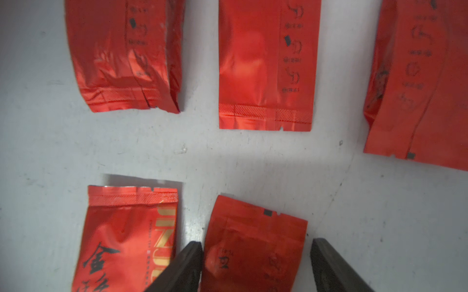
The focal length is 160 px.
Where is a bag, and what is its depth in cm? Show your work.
Position in the image: (268, 31)
Opposite edges: (219, 64), (315, 65)
Apparent size = sqrt((315 - 219)^2 + (65 - 64)^2) = 96 px
Real size ≈ 5.3 cm
Depth = focal length * real size / apparent size = 160 * 5.3 / 96 = 8.8 cm
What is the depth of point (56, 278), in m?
0.113
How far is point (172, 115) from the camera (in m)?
0.105
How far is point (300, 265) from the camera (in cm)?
9.8
